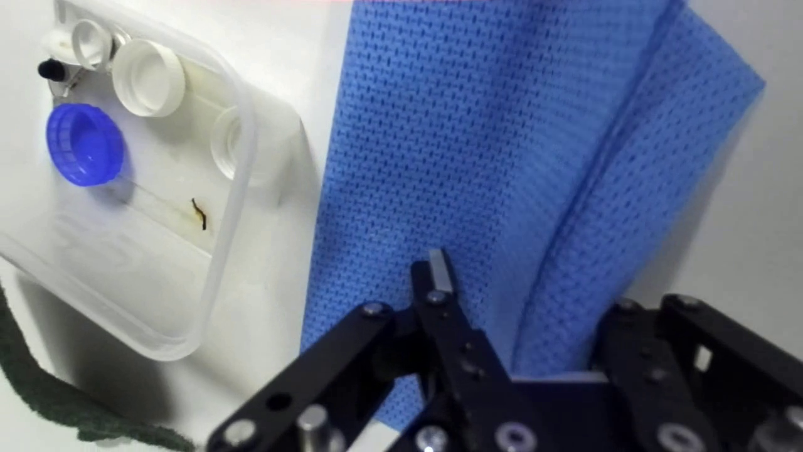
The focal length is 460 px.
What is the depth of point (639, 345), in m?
0.102
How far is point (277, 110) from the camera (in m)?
0.191
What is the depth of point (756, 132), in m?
0.142
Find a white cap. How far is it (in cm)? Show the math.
Pixel: (148, 82)
Edges: (148, 41), (148, 116)
Span in the image = 116 - 41 = 75 px
True span ≈ 3.2 cm
Distance = focal length · true span / span in the image = 460 · 3.2 / 75 = 19.6 cm
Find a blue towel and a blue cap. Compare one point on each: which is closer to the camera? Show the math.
Blue towel: at (536, 115), depth ≈ 14.7 cm
Blue cap: at (85, 137), depth ≈ 22.7 cm
Comparison: 14.7 < 22.7
Answer: blue towel
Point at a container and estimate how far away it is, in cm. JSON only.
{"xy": [110, 240], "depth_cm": 25.0}
